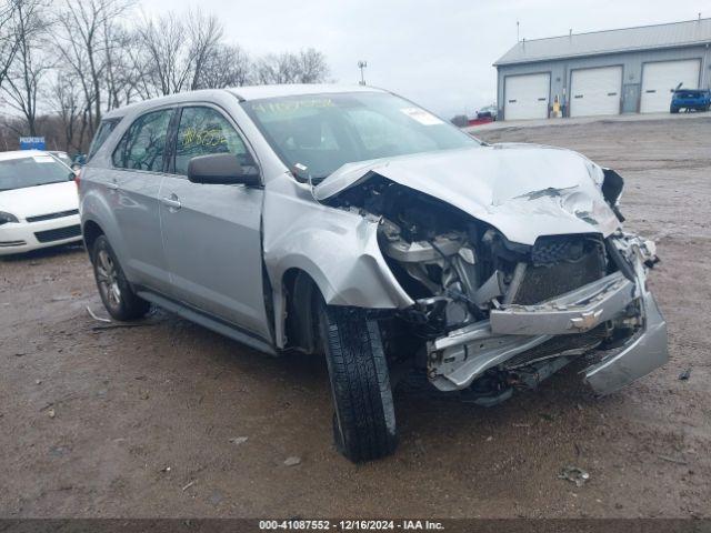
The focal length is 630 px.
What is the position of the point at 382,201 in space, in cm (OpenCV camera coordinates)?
(13, -32, 305)

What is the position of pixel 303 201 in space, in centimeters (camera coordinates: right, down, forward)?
(-27, -34, 324)

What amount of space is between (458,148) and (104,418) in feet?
9.16

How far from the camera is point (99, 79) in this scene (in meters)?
39.1

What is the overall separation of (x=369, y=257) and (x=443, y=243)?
0.37m

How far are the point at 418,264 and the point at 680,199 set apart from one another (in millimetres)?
8293

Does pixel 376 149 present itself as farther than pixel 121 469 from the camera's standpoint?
Yes

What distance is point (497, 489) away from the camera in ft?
9.23

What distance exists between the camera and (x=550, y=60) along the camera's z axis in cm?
4344

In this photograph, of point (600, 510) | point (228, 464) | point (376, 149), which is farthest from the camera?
point (376, 149)

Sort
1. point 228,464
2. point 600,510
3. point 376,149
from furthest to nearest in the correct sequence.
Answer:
point 376,149, point 228,464, point 600,510

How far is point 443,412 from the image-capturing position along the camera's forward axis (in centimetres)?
352

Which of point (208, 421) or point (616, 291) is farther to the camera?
point (208, 421)

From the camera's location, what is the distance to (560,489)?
2.78 metres

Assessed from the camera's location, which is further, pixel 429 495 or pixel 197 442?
pixel 197 442

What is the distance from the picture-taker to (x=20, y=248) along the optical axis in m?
8.80

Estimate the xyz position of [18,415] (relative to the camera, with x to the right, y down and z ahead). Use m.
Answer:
(-2.12, 0.94, 3.94)

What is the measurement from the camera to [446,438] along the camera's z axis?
10.7ft

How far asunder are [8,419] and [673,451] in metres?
3.78

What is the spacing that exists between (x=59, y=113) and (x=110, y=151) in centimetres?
4227

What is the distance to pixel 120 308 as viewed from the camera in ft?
17.9

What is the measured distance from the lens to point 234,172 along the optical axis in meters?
3.44

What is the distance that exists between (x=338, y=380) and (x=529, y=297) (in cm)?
94
